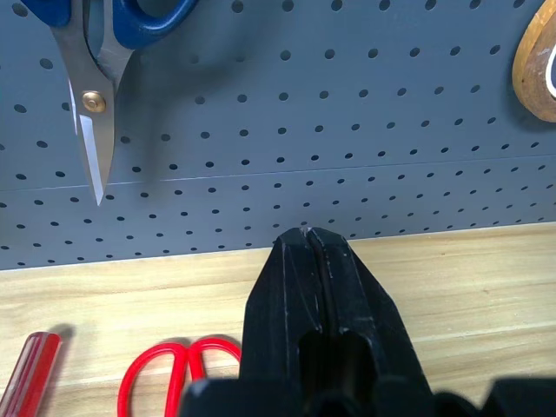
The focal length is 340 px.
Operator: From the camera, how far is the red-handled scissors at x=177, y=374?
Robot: 23 cm.
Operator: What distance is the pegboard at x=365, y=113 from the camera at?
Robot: 22 cm.
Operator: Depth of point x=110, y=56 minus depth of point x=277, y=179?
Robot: -11 cm.
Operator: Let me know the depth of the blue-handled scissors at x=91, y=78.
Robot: 15 cm.
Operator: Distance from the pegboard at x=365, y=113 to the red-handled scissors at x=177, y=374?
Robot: 22 cm.
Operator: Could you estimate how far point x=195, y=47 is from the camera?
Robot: 17 cm.
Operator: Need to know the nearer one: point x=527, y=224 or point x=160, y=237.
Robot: Point x=160, y=237.
